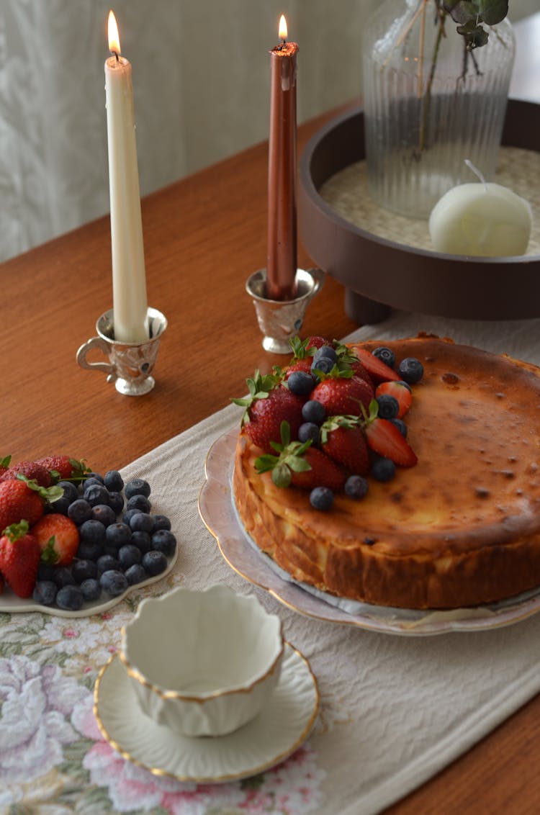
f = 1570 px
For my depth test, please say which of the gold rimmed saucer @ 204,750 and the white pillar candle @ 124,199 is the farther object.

white pillar candle

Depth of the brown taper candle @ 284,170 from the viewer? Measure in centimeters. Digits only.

117.9

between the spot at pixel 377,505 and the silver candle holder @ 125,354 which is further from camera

silver candle holder @ 125,354

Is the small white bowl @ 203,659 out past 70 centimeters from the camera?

Yes

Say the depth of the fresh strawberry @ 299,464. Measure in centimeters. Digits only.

99.3

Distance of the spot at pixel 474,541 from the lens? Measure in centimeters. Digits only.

97.3

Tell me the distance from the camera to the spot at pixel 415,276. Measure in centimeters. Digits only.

119.1

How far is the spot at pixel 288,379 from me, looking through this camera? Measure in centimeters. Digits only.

105.1

